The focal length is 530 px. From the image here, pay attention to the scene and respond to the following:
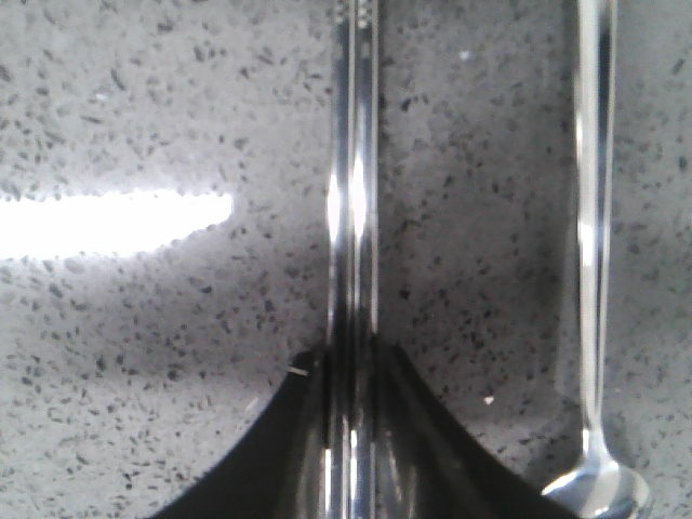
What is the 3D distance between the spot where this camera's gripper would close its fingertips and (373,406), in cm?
0.8

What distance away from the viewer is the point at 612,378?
132mm

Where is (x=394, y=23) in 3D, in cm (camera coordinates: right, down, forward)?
(1.0, -4.3, 10.3)

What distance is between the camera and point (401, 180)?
0.112 metres

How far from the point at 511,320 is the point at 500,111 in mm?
48

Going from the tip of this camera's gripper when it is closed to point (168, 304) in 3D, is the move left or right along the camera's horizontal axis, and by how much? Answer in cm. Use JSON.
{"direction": "left", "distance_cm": 4.1}

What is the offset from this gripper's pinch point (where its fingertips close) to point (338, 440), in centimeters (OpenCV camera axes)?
(-0.4, 1.4, 1.0)

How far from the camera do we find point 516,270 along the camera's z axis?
121mm

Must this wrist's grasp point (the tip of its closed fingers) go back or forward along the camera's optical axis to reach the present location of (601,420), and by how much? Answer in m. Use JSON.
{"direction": "forward", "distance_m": 0.018}

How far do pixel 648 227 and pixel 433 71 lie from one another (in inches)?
2.39

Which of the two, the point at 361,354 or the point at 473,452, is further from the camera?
the point at 361,354

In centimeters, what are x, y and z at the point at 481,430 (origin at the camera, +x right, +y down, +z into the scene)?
(3.4, 4.6, 13.3)

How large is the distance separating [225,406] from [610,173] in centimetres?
10.0

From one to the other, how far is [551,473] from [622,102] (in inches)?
3.63

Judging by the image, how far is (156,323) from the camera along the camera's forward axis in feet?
0.384

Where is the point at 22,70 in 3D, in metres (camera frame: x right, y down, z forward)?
(-0.060, -0.033, 0.100)

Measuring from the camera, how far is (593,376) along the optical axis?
0.427 feet

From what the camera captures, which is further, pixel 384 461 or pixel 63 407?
pixel 63 407

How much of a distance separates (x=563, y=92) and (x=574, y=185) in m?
0.020

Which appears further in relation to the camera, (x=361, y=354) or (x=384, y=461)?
(x=361, y=354)

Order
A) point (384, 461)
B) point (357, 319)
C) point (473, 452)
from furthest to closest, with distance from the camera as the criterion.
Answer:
point (357, 319)
point (384, 461)
point (473, 452)

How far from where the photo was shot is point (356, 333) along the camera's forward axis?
0.397ft

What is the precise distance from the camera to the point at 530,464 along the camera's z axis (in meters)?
0.137

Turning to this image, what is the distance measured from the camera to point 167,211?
0.361 feet

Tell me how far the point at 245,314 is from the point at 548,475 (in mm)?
89

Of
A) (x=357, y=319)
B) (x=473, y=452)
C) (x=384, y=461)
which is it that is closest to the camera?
(x=473, y=452)

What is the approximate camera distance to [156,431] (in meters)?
0.125
